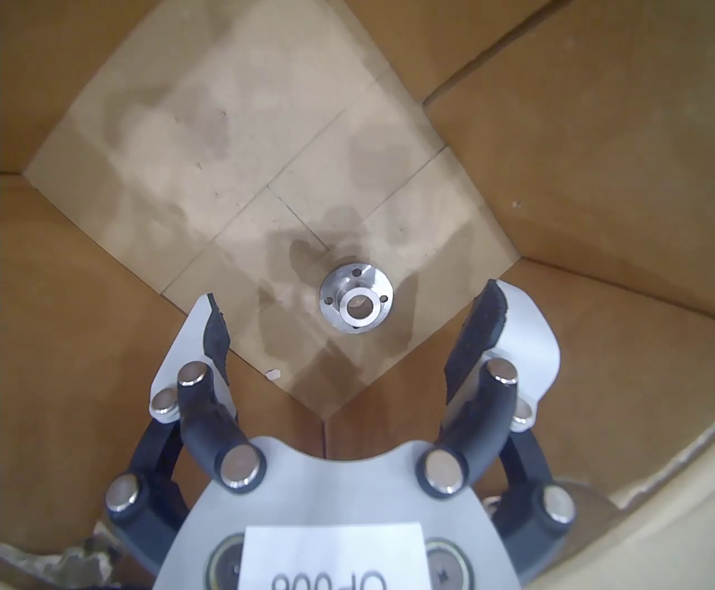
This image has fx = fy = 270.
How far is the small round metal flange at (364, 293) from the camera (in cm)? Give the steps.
True size: about 5.6 cm
Endpoints: (322, 314), (389, 281)
Apparent size = sqrt((389 - 322)^2 + (314 - 281)^2) = 75 px
Distance from the camera = focal length * true size / apparent size = 270 * 5.6 / 75 = 20.2 cm
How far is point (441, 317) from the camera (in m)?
0.223
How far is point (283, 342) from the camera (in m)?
0.215
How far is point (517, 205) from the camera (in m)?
0.168
